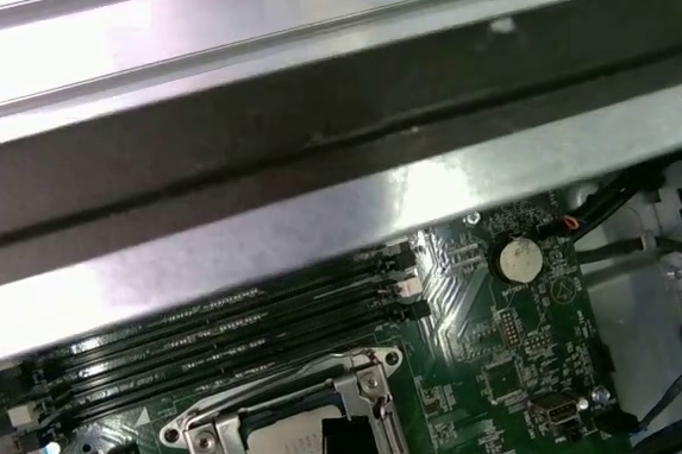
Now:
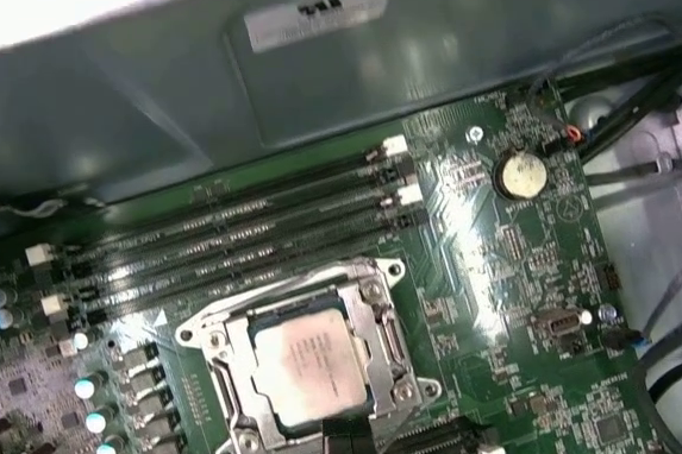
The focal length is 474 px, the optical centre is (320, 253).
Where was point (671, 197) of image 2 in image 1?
[655, 274]
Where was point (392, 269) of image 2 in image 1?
[389, 357]
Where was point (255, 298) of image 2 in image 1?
[247, 394]
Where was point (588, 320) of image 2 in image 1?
[584, 405]
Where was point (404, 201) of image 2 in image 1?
[403, 293]
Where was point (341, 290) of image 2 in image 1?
[337, 384]
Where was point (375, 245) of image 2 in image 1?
[372, 333]
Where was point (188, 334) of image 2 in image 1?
[174, 434]
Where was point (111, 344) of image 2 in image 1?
[86, 448]
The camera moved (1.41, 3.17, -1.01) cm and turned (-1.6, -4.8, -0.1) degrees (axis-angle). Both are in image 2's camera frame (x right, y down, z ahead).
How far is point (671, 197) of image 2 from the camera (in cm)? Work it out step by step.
Match in image 1: (655, 274)
Lens distortion: small
With the camera's turn undone = (655, 274) rotated by (1.6, 4.8, 0.1) degrees = (718, 262)
Shift in y = 262 - 197 = 65 px
Pixels from centre = 262 - 253 = 9 px
Depth = (focal length * move down - pixels from centre * move ahead) / shift = (474 * 3.17 - 9 * (-1.01)) / 65 = (1502.58 - (-9.09)) / 65 = 1511.67 / 65 = 23.3 cm
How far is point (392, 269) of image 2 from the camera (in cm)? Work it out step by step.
Match in image 1: (389, 357)
Lens distortion: small
With the camera's turn undone = (389, 357) rotated by (1.6, 4.8, 0.1) degrees = (429, 345)
Shift in y = 345 - 269 = 76 px
Pixels from centre = 345 - 253 = 92 px
Depth = (focal length * move down - pixels from centre * move ahead) / shift = (474 * 3.17 - 92 * (-1.01)) / 76 = (1502.58 - (-92.92)) / 76 = 1595.5 / 76 = 21.0 cm
